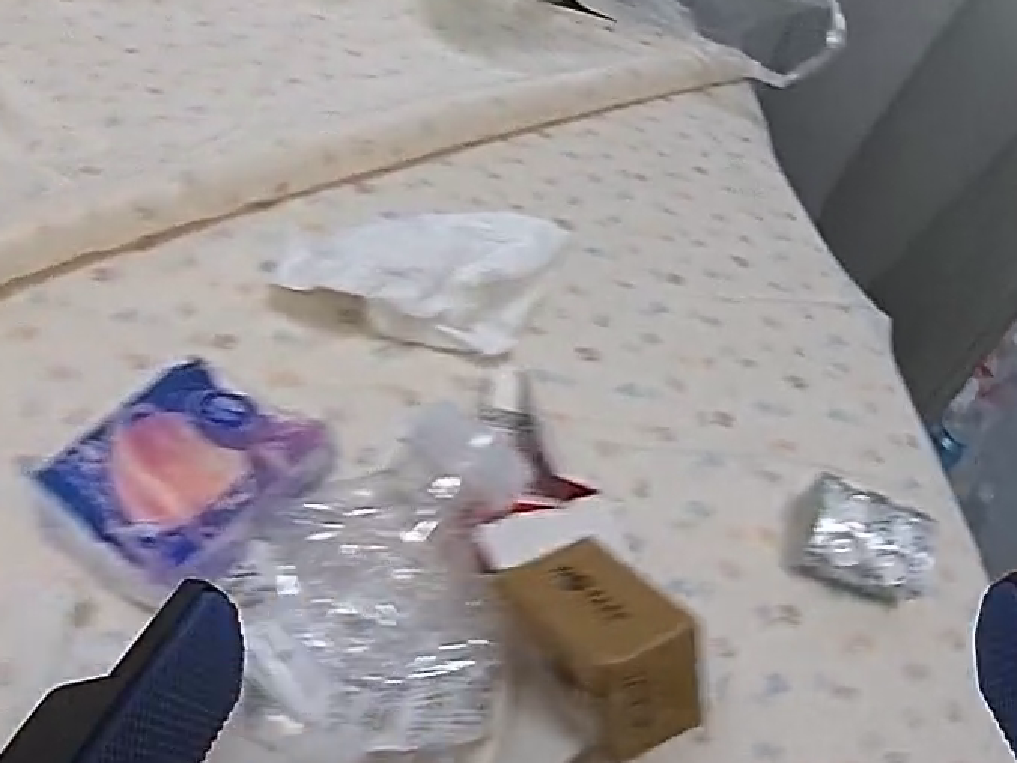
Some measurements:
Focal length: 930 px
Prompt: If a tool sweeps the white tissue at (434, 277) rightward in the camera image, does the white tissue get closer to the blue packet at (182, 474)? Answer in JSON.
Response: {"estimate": "no"}

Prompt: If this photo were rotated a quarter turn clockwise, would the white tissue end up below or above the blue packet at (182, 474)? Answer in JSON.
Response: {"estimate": "below"}

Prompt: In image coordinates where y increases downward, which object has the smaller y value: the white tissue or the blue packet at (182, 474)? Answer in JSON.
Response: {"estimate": "the white tissue"}

